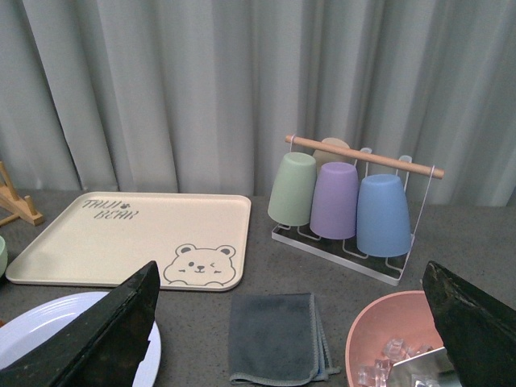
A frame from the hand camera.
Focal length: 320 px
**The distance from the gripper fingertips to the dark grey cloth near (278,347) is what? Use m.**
0.342

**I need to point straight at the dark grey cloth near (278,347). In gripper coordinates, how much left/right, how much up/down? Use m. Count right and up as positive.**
+0.016, -0.292

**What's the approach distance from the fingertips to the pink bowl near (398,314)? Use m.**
0.175

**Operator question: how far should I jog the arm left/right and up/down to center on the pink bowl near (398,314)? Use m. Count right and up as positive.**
+0.152, -0.231

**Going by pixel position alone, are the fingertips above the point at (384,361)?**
yes

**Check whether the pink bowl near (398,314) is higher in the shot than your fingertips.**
no

